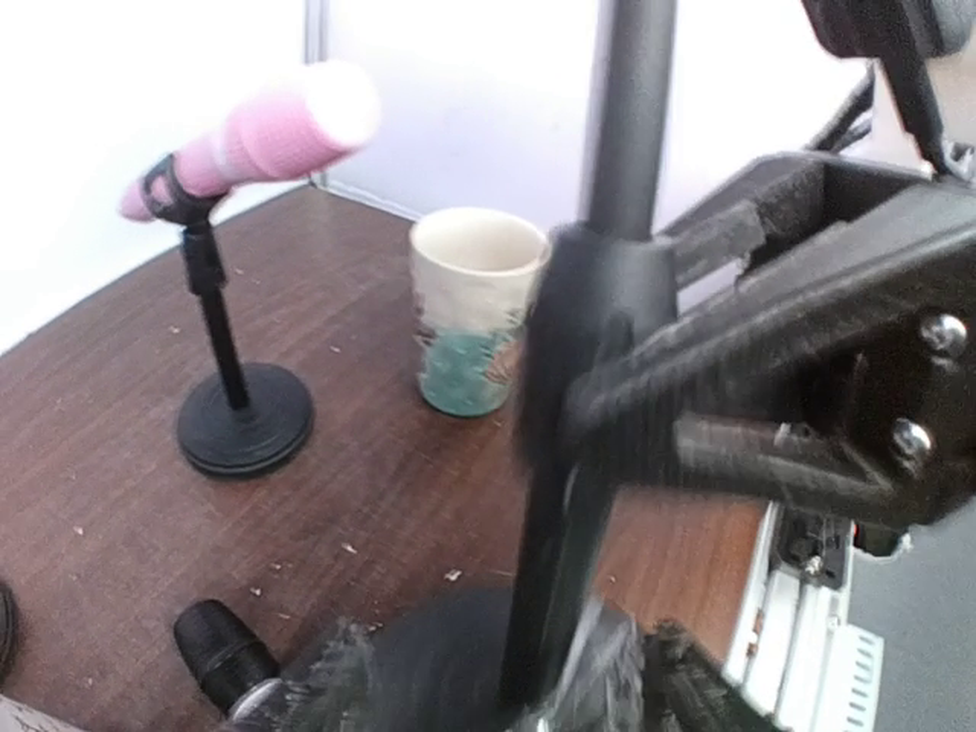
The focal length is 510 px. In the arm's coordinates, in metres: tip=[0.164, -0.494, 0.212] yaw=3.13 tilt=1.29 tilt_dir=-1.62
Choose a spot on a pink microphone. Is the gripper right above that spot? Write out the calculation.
Pink microphone: at (313, 118)
Spot straight below the gripper: (478, 711)
Error right in the image ~ -0.077 m
Error up in the image ~ 0.139 m
Image right, in the arm's axes = (cos(yaw), sin(yaw)) = (cos(3.13), sin(3.13)) = (-1.000, 0.012)
Image up, in the arm's axes = (-sin(yaw), cos(yaw)) = (-0.012, -1.000)
Move = error right * image right + error up * image up = -0.077 * (-1.000, 0.012) + 0.139 * (-0.012, -1.000) = (0.075, -0.140) m
Target = tip + move = (0.164, -0.494) + (0.075, -0.140) = (0.239, -0.634) m
Length of the move = sqrt(0.075**2 + (-0.140)**2) = 0.159 m
Lined up (within 0.02 m)? 0.159 >= 0.02, so no
